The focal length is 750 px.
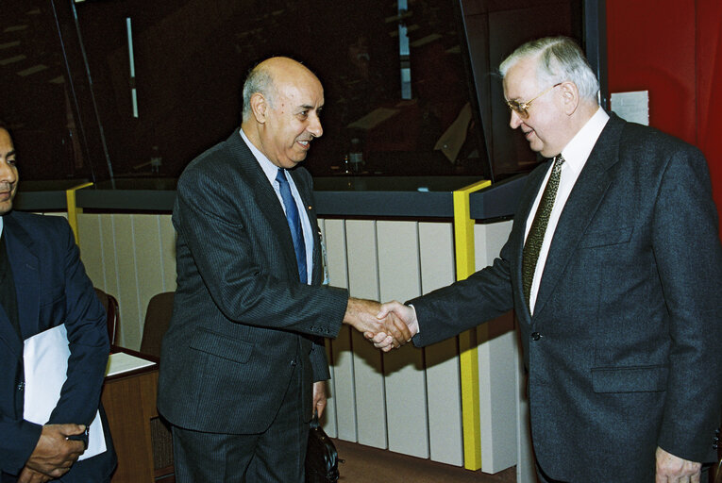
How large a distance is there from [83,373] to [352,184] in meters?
2.14

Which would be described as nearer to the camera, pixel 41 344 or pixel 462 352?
pixel 41 344

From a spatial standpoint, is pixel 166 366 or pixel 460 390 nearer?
pixel 166 366

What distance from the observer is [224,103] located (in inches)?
201

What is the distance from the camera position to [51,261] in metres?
2.21

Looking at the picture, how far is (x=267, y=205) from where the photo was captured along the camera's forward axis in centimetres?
227

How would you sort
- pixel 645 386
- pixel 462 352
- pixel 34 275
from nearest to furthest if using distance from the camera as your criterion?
pixel 645 386 → pixel 34 275 → pixel 462 352

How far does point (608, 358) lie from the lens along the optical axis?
6.05 feet

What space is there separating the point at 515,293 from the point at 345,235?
6.35 ft

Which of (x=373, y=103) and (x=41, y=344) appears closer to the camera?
(x=41, y=344)

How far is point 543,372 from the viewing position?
6.43 ft

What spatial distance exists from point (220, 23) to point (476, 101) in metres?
2.31

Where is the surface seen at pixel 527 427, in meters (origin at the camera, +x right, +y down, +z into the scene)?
(0.80, 0.90, 3.62)

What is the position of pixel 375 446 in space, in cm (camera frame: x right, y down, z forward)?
(8, 110, 400)

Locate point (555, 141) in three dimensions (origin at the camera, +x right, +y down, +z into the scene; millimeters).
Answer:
(530, -272, 2043)

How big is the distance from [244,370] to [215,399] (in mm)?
120

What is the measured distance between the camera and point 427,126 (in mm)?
4148

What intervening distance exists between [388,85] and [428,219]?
3.60ft

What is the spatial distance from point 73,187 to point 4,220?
3.41 m

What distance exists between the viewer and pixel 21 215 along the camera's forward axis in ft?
7.41

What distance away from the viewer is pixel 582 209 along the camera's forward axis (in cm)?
186

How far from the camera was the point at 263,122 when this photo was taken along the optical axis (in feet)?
7.79

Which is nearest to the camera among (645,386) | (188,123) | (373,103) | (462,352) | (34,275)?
(645,386)
